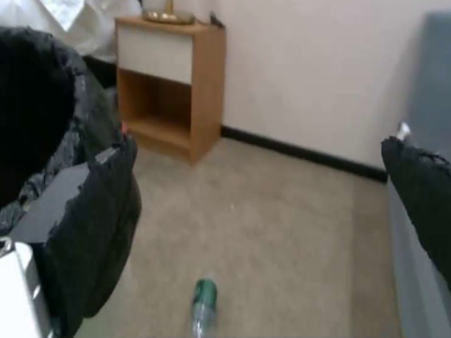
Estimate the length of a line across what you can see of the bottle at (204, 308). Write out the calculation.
Actual span ≈ 5.5 cm
Edge pixels: (192, 307), (215, 309)
Apparent span = sqrt((215 - 192)^2 + (309 - 307)^2) = 23 px
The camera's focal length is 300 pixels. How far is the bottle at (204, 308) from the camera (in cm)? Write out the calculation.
Distance from the camera = focal length * actual span / apparent span = 300 * 5.5 / 23 = 71.7 cm
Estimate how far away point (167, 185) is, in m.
1.179
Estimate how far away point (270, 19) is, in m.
1.374
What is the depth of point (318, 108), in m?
1.378
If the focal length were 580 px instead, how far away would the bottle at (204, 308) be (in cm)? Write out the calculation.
Distance from the camera = focal length * actual span / apparent span = 580 * 5.5 / 23 = 138.7 cm
